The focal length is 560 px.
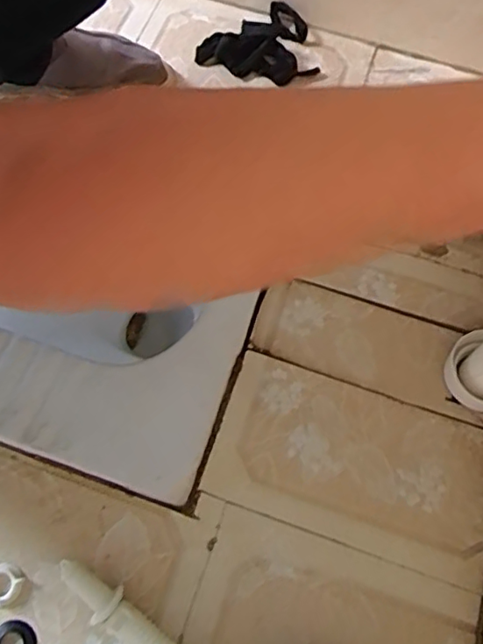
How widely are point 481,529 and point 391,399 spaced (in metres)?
0.141

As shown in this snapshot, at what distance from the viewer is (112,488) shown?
0.512 meters

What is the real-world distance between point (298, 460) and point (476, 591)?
7.40 inches

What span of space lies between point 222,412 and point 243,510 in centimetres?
9.4

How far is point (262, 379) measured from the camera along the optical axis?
1.879 ft

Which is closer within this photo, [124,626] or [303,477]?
[124,626]

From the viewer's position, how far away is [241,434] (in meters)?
0.545

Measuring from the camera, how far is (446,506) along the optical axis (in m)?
0.532

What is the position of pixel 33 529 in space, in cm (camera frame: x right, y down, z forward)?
(-18.4, 18.4, 48.9)

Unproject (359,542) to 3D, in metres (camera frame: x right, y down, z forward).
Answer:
(0.107, 0.200, 0.512)

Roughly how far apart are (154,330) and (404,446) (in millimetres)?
382

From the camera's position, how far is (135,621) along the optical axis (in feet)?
1.456

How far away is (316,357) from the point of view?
0.588 m

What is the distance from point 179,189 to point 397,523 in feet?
1.402

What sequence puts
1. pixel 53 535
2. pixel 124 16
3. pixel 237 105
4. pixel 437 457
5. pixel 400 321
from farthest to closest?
pixel 124 16 → pixel 400 321 → pixel 437 457 → pixel 53 535 → pixel 237 105

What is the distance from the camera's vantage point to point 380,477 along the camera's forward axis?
0.539m

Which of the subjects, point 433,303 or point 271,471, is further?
point 433,303

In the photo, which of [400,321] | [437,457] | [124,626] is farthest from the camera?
[400,321]

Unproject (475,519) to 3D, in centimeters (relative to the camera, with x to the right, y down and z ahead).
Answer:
(21.6, 18.2, 52.9)

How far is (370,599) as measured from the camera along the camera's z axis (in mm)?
491

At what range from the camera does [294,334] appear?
0.595 meters

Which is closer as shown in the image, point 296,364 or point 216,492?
point 216,492

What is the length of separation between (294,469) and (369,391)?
0.115 m
